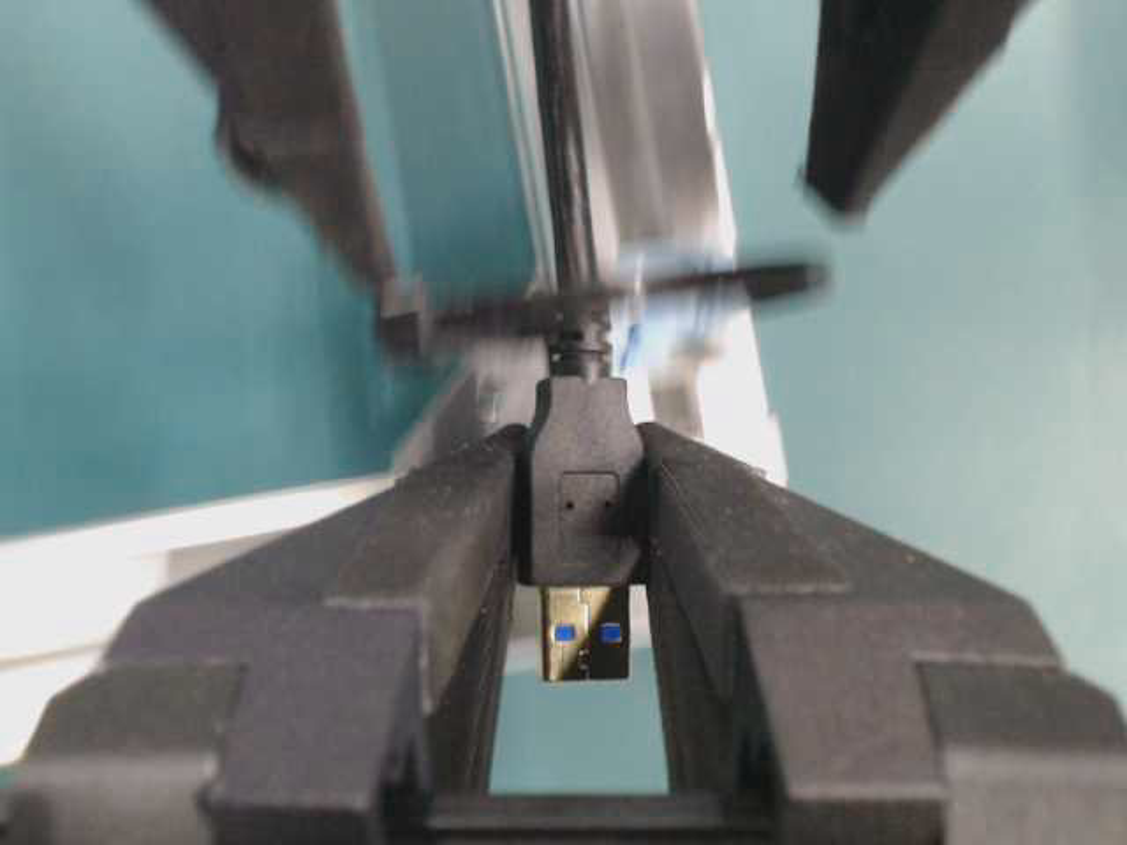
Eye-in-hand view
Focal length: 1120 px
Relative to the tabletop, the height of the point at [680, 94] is 3 cm.
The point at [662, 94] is 3 cm above the tabletop.
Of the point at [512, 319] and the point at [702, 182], the point at [512, 319] is higher.
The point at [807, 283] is 7 cm above the tabletop.
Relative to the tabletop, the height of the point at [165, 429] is 0 cm.
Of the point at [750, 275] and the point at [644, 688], the point at [750, 275] is higher.
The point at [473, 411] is 2 cm above the tabletop.
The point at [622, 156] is 3 cm above the tabletop.
